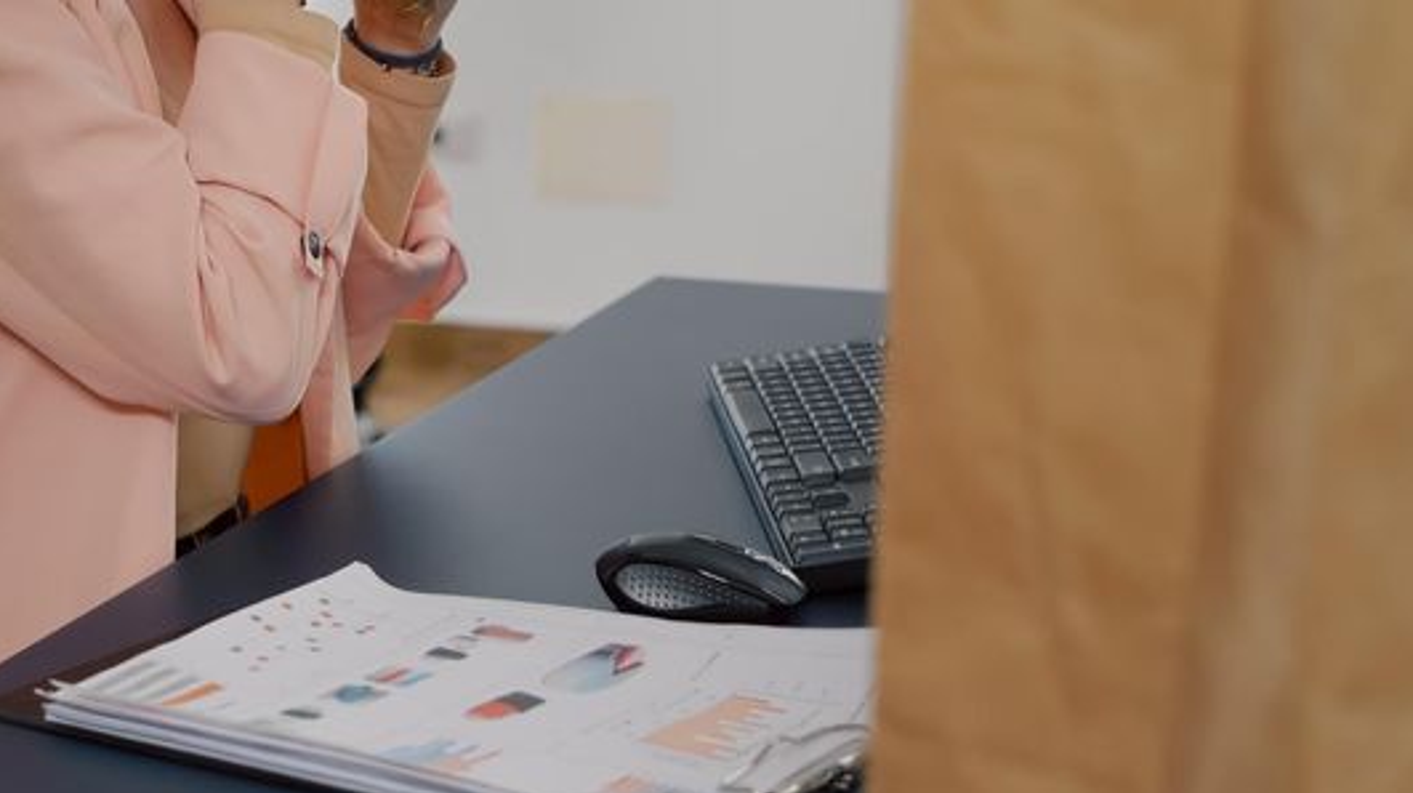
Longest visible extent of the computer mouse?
9 centimetres

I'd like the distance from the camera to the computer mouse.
132 centimetres

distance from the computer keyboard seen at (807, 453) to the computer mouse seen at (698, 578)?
19 centimetres

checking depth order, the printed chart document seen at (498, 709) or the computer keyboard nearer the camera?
the printed chart document

